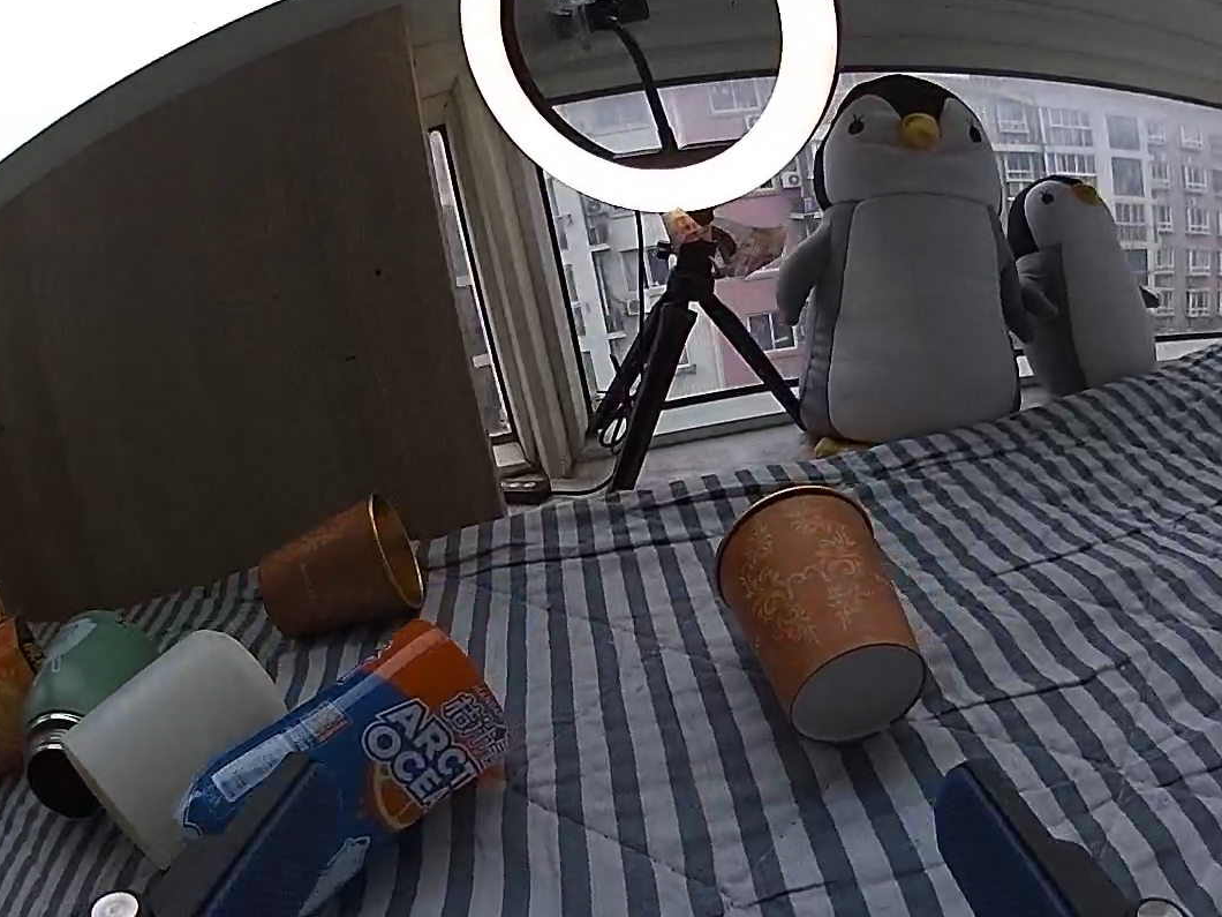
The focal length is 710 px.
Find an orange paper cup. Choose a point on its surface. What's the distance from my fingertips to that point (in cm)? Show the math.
Where the fingertips would meet: pixel (640, 750), depth ≈ 12.9 cm
Orange paper cup: pixel (801, 569), depth ≈ 25.7 cm
Ahead = object depth - fingertip depth = 25.7 - 12.9 = 12.8 cm
Right of the fingertips ≈ 6.0 cm
Down from the fingertips ≈ -3.1 cm
Distance = √(ahead² + right² + down²) = √(12.8² + 6.0² + (-3.1)²) = 14.5 cm
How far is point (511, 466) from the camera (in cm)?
60.7
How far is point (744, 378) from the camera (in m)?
0.617
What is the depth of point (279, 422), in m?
0.473
